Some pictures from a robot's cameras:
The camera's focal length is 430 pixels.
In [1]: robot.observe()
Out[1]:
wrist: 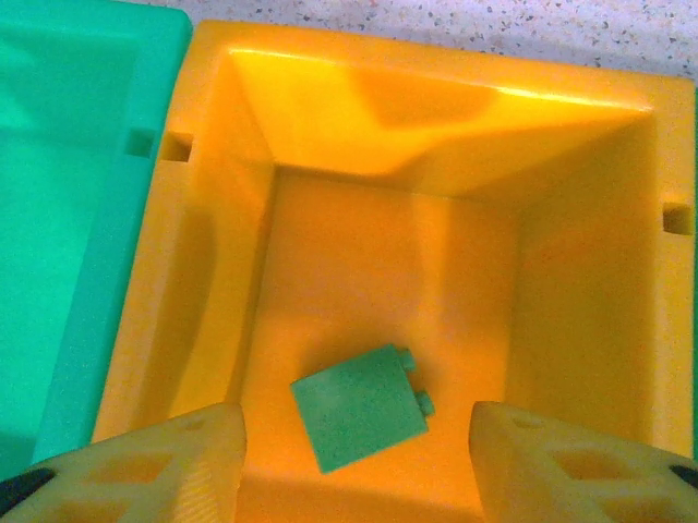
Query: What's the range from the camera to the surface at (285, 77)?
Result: 11.3 centimetres
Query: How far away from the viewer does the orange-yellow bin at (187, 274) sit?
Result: 10.1 centimetres
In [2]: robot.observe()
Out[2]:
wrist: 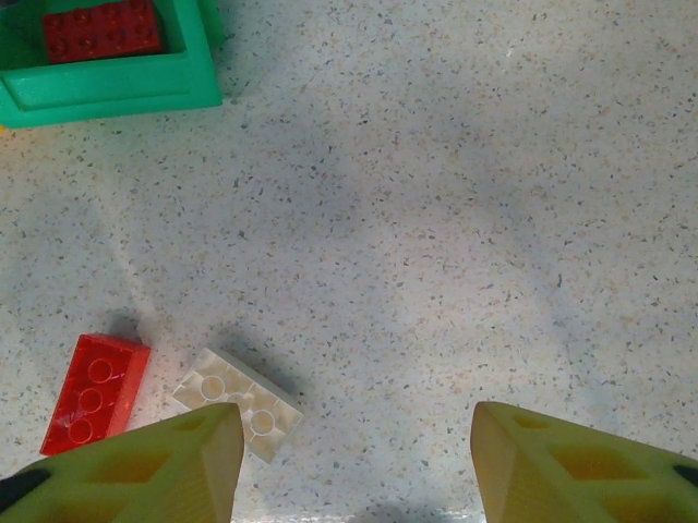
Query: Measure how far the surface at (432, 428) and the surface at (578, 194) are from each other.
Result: 16.6 centimetres
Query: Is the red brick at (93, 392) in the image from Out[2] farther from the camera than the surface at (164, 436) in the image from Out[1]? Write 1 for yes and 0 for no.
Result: 1
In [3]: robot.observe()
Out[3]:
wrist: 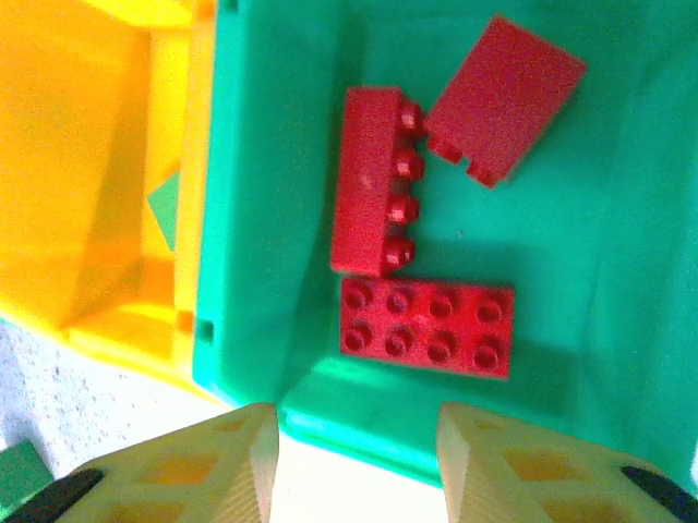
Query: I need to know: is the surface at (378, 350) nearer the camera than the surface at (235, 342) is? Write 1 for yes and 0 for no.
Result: 0
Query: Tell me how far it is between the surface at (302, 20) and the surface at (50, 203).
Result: 13.7 centimetres
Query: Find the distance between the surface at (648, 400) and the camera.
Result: 8.9 centimetres
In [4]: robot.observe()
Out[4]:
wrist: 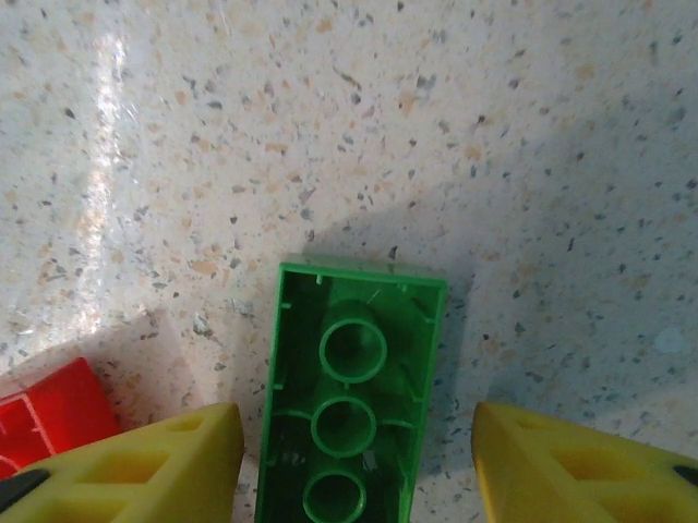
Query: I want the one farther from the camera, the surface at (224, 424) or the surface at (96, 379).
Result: The surface at (96, 379)
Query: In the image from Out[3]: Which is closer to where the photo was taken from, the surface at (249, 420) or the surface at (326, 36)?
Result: The surface at (249, 420)
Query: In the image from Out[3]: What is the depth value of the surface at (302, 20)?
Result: 12.8 centimetres
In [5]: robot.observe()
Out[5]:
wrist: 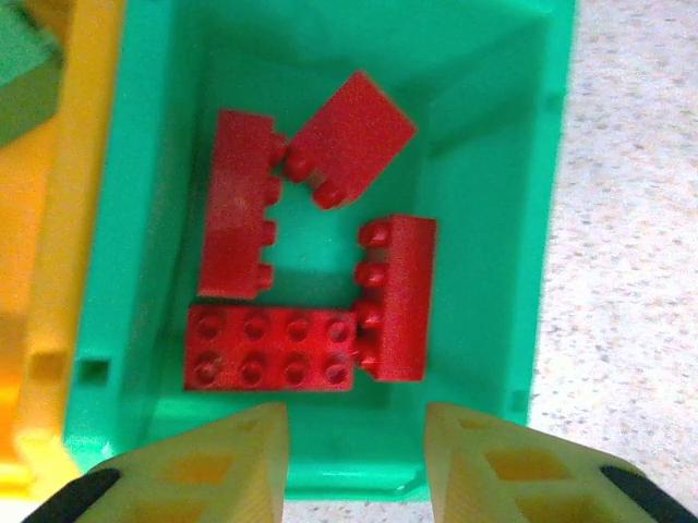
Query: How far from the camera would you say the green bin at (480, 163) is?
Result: 15.3 centimetres
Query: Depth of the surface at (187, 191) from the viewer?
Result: 15.6 centimetres
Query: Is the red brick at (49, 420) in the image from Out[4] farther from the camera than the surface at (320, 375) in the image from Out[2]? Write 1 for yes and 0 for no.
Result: 0
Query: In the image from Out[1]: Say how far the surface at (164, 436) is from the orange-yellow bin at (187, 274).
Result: 4.0 centimetres
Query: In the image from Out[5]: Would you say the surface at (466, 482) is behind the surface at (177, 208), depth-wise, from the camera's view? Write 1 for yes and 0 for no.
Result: 0
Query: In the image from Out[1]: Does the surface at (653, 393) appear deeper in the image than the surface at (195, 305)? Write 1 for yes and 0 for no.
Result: 0
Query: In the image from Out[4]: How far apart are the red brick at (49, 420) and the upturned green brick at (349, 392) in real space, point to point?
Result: 5.9 centimetres
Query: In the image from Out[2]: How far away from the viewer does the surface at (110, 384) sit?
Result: 22.4 centimetres
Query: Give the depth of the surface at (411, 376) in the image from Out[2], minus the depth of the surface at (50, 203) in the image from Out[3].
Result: 6.2 centimetres
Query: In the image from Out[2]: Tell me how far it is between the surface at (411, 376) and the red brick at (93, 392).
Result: 17.3 centimetres
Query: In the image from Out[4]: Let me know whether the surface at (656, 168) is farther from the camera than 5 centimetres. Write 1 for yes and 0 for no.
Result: 1
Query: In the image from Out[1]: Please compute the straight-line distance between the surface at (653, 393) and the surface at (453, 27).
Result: 16.6 centimetres
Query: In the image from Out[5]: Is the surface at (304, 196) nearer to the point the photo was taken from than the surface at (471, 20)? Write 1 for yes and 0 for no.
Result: 0
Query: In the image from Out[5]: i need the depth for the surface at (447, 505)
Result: 7.4 centimetres
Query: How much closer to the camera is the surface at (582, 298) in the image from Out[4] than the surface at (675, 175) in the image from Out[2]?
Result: 15.5 centimetres
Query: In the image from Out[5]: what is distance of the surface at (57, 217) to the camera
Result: 9.3 centimetres
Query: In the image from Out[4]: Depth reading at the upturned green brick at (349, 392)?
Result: 8.7 centimetres
